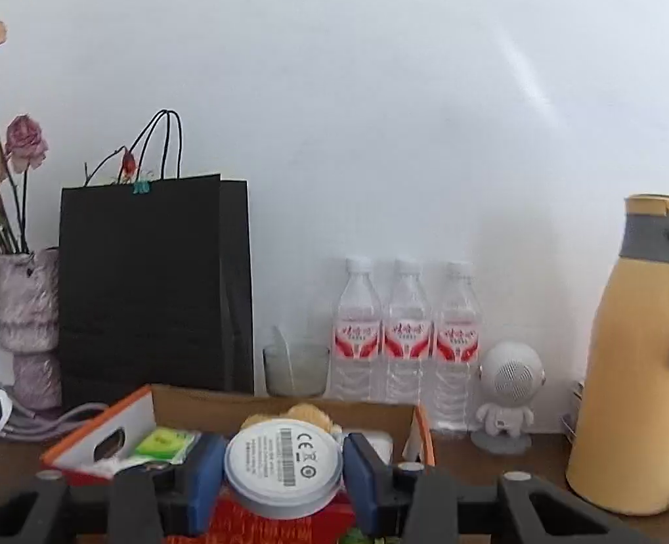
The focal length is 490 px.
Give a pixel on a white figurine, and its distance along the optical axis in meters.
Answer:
(509,393), 0.545 meters

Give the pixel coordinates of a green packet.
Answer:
(164,441)

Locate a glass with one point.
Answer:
(294, 370)

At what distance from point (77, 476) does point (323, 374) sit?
33.9cm

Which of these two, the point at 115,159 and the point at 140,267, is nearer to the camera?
the point at 140,267

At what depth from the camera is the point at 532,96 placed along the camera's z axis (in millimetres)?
579

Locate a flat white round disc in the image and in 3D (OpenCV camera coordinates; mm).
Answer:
(284, 466), at (-12, 49, 117)

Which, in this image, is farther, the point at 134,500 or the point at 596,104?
the point at 596,104

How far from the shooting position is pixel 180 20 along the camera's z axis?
63.5cm

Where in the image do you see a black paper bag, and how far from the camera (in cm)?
(158, 280), 55.4 cm

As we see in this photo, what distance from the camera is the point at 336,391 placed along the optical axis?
59.0cm

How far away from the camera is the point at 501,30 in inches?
22.67

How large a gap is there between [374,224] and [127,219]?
0.31 meters

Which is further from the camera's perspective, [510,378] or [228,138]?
[228,138]

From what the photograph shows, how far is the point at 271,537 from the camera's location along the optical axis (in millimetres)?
312

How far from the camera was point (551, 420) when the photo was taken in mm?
605

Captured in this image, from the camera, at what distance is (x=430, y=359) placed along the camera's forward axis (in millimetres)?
576

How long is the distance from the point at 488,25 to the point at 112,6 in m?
0.57

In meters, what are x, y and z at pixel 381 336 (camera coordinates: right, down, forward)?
(0.057, 0.076, 0.584)

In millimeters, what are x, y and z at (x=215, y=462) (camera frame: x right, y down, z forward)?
(-29, 46, 110)

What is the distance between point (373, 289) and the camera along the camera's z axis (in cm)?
60.0

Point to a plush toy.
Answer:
(302,415)

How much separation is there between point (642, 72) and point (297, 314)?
60.6 cm
